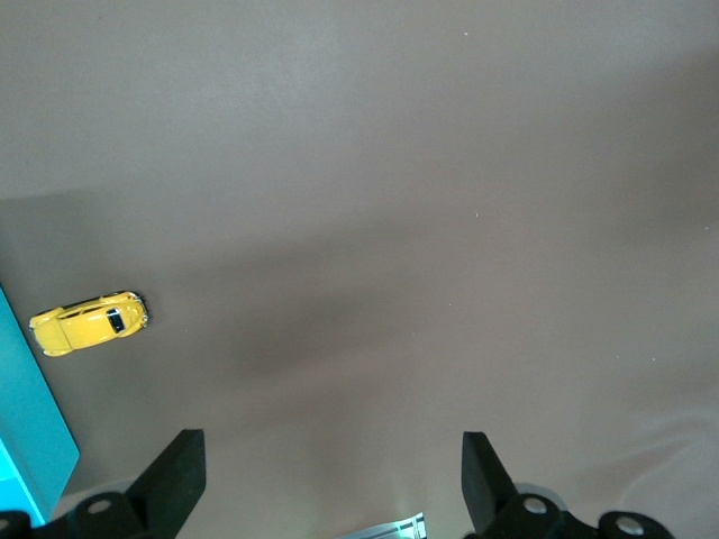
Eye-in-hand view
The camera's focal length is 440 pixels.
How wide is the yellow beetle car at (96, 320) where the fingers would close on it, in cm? 4.6cm
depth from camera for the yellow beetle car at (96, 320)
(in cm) 43.8cm
